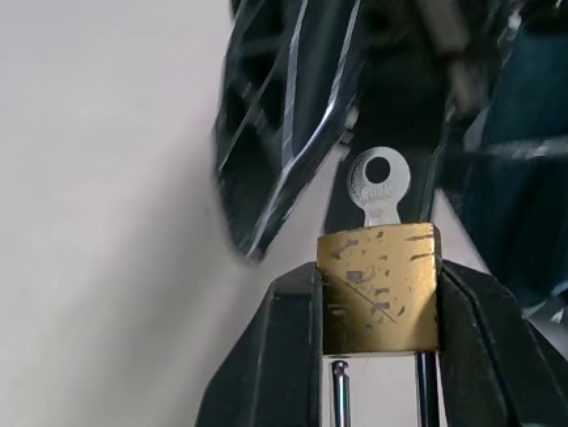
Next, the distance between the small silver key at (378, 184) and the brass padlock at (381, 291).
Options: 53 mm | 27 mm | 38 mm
27 mm
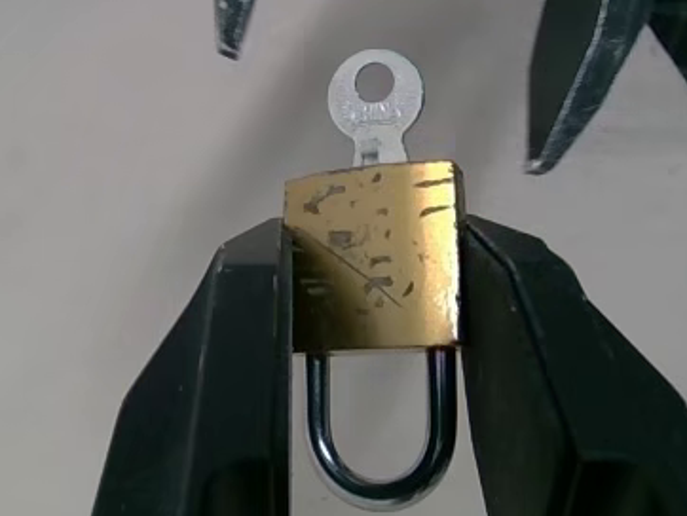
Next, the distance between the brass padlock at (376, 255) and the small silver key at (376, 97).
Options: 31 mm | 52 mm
31 mm
